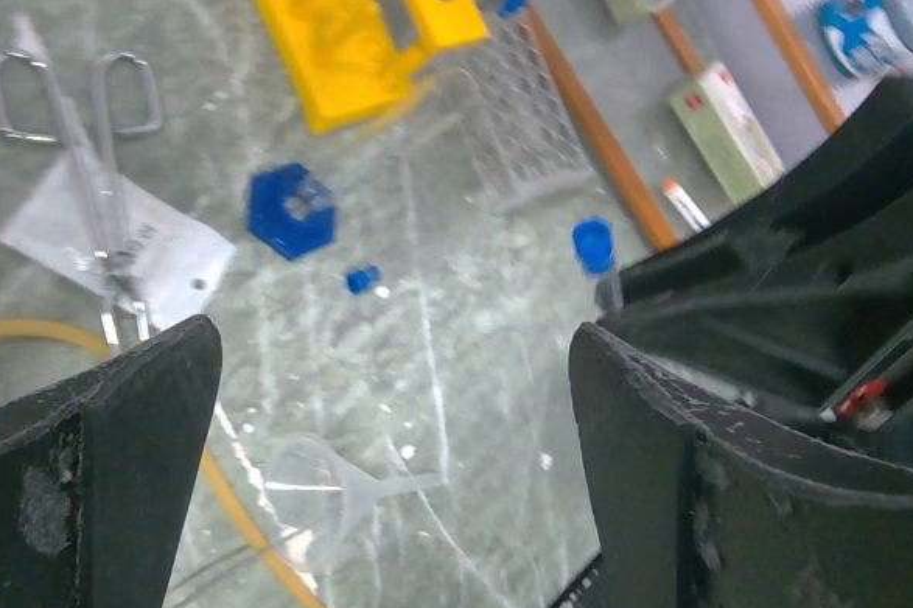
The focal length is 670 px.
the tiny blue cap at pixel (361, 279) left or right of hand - Left
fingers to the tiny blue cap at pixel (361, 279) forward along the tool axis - 0.152 metres
